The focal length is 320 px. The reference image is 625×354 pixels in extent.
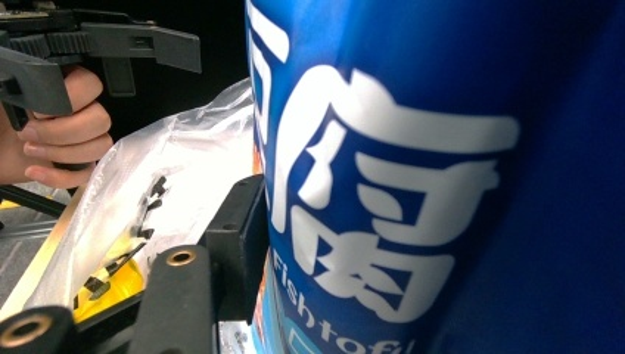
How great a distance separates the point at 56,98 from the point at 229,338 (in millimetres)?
140

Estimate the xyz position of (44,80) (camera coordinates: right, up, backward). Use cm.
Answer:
(-11.4, 4.1, -13.6)

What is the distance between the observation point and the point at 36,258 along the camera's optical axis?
0.233 m

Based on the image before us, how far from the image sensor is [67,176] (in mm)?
232

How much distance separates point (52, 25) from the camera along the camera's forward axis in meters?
0.193

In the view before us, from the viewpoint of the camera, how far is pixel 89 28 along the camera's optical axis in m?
0.202

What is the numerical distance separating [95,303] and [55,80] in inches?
4.45

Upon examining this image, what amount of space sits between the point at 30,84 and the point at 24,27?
0.254 ft

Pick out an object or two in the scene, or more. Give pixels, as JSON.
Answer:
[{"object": "pouch", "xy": [444, 183]}]

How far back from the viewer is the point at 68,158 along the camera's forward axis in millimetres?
224

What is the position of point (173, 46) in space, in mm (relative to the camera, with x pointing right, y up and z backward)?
(-94, 88, -217)

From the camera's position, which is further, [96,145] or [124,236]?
[96,145]

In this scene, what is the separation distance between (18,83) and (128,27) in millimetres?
93

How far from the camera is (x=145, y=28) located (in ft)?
0.694

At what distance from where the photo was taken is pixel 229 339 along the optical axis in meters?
0.164

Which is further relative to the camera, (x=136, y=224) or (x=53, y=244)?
(x=53, y=244)

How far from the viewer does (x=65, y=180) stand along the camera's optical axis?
0.762ft

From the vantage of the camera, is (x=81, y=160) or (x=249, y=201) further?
(x=81, y=160)
